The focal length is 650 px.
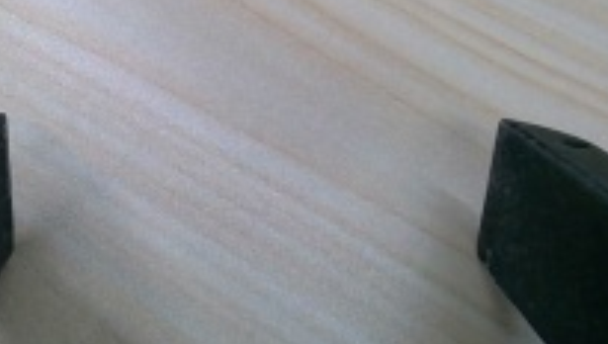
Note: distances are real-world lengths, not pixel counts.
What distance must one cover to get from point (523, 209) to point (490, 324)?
0.027 m

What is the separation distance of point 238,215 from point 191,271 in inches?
0.49

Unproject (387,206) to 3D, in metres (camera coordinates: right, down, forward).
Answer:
(0.013, 0.005, 0.114)

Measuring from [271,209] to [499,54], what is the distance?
0.055 m

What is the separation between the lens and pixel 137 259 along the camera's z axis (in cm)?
10.3

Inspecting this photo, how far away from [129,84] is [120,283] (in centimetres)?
3.7

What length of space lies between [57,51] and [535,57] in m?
0.091

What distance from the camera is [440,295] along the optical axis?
109mm

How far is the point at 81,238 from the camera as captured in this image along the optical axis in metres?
0.102

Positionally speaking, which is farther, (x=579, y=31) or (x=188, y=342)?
(x=579, y=31)

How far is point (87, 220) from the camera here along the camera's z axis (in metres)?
0.104

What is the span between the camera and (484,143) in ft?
0.402

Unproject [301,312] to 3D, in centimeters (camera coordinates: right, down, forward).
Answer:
(-0.1, 2.2, 10.4)

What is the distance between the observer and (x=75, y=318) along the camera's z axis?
9.7cm

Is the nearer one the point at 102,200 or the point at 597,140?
the point at 102,200

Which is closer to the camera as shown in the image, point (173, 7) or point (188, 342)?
point (188, 342)

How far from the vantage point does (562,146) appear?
0.281 ft

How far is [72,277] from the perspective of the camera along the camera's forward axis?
0.100 metres

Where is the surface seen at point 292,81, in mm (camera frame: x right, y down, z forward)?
(-3, -17, 121)

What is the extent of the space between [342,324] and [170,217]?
32 mm

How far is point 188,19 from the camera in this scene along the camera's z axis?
4.84 inches
